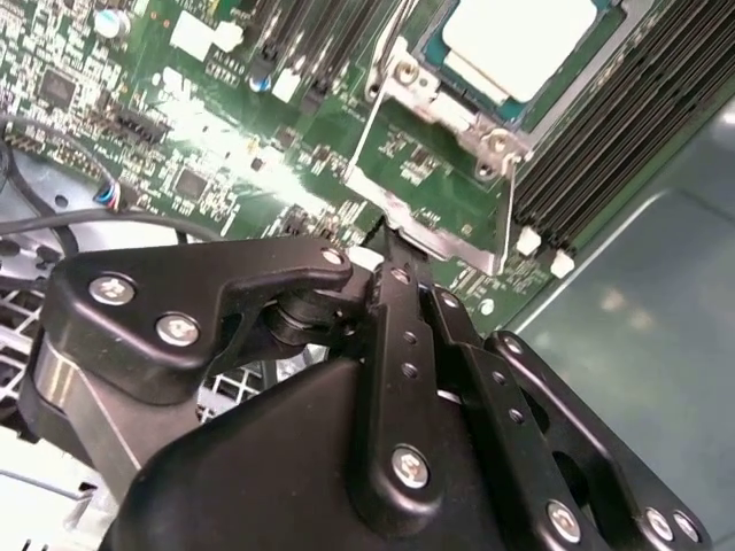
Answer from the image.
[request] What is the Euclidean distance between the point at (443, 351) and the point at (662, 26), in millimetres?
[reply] 153 millimetres.
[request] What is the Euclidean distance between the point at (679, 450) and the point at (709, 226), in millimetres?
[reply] 198 millimetres.
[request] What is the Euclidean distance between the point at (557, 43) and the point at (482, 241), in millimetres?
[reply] 84 millimetres.
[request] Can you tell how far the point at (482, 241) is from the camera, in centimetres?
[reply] 20.8 centimetres.
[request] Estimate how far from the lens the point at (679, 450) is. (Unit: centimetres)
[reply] 28.9 centimetres.
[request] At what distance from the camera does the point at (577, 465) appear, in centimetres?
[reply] 9.8 centimetres.
